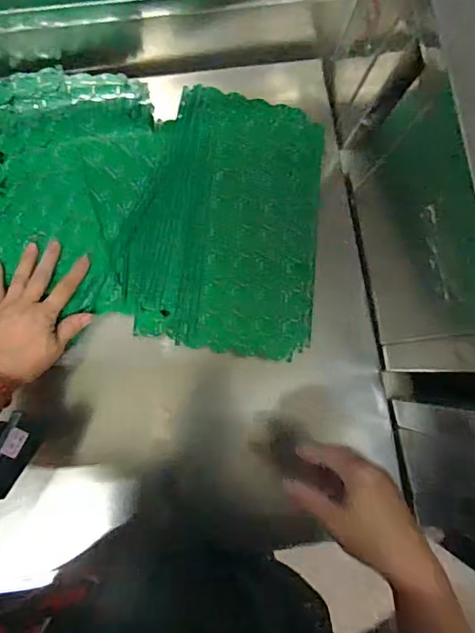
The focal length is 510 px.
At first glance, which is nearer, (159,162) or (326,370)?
(159,162)

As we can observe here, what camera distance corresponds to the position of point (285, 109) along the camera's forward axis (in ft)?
2.00

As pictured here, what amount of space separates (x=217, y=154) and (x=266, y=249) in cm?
12.7

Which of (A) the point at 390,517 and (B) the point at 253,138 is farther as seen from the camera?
(B) the point at 253,138

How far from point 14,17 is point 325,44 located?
38.1 centimetres

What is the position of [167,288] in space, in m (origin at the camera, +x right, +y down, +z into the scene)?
(-0.079, -0.035, 0.566)

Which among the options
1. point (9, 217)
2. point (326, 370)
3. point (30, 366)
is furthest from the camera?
point (326, 370)

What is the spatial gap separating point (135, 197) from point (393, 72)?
30.1cm

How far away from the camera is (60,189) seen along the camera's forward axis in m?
0.57

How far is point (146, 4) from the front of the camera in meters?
0.59

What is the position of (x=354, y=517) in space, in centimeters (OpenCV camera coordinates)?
(8.9, 15.2, 41.0)

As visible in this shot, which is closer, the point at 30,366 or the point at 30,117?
the point at 30,366

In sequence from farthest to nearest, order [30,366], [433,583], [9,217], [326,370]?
[326,370] → [9,217] → [30,366] → [433,583]

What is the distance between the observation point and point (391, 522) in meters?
0.41

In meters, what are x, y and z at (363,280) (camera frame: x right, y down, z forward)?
(0.154, -0.048, 0.630)

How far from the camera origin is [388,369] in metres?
0.62

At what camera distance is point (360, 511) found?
41.0 centimetres

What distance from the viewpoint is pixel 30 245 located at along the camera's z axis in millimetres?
550

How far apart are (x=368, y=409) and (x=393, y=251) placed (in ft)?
0.63

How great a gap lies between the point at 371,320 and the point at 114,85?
42.4 centimetres

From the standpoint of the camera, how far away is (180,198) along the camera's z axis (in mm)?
580

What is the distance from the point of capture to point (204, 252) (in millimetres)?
569

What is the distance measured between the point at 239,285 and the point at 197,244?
66mm
